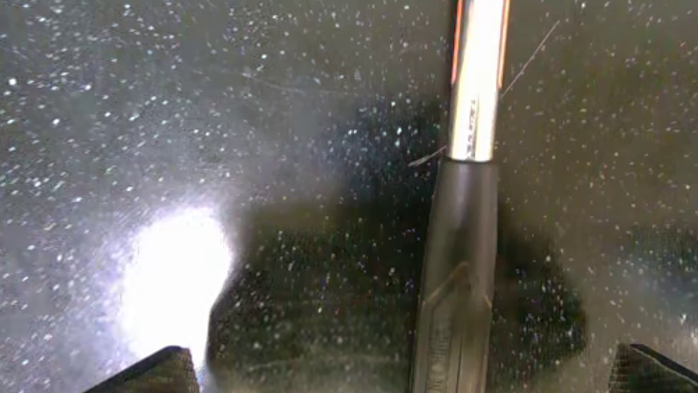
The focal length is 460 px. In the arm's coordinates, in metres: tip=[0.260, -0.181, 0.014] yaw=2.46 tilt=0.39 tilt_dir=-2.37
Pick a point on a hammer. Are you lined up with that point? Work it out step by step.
Hammer: pixel (463, 239)
Going straight down, the gripper lands at: (404, 335)
Offset right in the picture: about 0.012 m
Offset up in the picture: about 0.025 m
Picture right, in the arm's axes = (cos(yaw), sin(yaw)) = (cos(2.46), sin(2.46)) = (-0.777, 0.630)
Picture up, in the arm's axes = (-sin(yaw), cos(yaw)) = (-0.630, -0.777)
Move = offset right * picture right + offset up * picture up = 0.012 * (-0.777, 0.630) + 0.025 * (-0.630, -0.777) = (-0.025, -0.012) m
Goal = tip + move = (0.260, -0.181) + (-0.025, -0.012) = (0.235, -0.193) m
Distance to move = sqrt((-0.025)^2 + (-0.012)^2) = 0.028 m
Lined up (within 0.02 m)? 0.028 >= 0.02, so no
